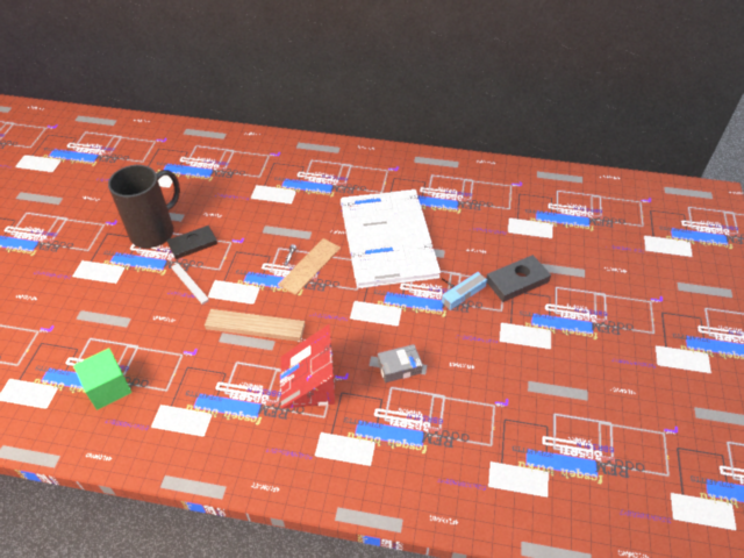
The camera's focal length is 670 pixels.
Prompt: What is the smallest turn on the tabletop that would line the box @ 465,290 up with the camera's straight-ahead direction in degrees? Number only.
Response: 52

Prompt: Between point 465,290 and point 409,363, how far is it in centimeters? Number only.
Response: 15.7

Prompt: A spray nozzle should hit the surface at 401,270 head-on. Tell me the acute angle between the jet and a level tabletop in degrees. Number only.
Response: 89

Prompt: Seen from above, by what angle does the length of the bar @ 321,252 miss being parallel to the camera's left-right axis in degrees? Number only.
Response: 56

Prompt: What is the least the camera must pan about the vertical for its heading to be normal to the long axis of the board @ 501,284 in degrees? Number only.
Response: 27

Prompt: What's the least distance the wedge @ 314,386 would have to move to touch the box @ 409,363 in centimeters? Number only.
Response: 6.2

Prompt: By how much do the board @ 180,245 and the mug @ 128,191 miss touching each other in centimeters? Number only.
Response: 0.6

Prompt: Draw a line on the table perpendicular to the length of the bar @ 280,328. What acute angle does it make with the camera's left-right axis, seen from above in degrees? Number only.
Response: 81

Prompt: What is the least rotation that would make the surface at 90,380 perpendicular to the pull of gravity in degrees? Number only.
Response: 1

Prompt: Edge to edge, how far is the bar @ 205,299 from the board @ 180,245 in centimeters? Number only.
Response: 1.3

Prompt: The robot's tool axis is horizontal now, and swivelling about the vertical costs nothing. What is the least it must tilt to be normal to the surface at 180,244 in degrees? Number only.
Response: 89

